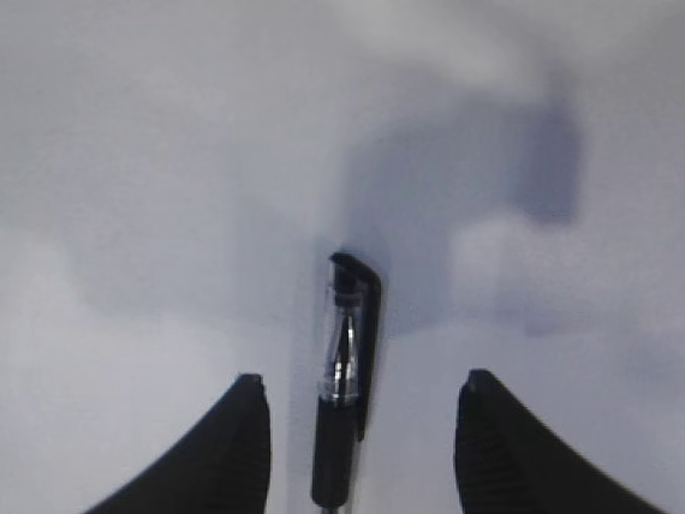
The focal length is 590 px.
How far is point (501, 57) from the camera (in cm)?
12.6
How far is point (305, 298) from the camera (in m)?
0.145
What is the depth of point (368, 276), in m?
0.137
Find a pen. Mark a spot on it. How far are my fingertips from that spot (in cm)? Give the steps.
Where the fingertips would meet: at (358, 389), depth ~ 12.1 cm
Pen: at (355, 287), depth ~ 13.6 cm
Ahead = object depth - fingertip depth = 13.6 - 12.1 = 1.5 cm
Right of the fingertips ~ -0.1 cm
Down from the fingertips ~ -2.0 cm
Straight-line distance = sqrt(ahead**2 + right**2 + down**2) = sqrt(1.5**2 + (-0.1)**2 + (-2.0)**2) = 2.5 cm
